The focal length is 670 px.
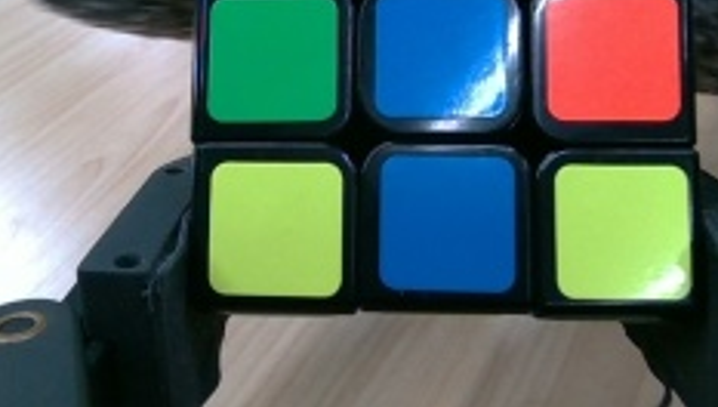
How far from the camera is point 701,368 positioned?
0.252 ft

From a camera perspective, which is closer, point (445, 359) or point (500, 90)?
point (500, 90)

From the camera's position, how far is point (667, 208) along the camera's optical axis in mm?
77

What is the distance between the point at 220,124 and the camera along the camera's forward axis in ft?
0.271

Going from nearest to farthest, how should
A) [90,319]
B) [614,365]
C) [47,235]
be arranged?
[90,319], [614,365], [47,235]

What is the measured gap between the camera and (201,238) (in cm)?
8.2

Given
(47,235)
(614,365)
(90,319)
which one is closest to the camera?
(90,319)

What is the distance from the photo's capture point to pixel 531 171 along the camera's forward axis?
80mm

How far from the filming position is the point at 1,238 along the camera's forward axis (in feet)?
0.863

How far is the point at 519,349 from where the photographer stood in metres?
0.190

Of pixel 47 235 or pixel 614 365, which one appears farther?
pixel 47 235

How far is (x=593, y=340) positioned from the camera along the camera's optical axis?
7.41 inches

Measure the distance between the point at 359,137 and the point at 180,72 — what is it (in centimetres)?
28.3

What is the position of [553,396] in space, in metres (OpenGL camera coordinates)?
(0.051, -0.051, -0.178)

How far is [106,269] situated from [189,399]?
0.020m

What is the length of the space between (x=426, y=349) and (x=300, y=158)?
4.97 inches

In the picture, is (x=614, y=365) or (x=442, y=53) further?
(x=614, y=365)

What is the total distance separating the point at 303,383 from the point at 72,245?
11.7 cm

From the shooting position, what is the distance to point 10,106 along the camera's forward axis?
1.126 feet

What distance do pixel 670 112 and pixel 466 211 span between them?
0.086 feet

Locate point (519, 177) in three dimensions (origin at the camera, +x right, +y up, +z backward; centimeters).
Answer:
(1.9, 0.3, -7.9)

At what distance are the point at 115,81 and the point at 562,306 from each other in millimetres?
317

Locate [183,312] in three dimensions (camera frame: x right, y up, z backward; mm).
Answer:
(-21, -13, -79)
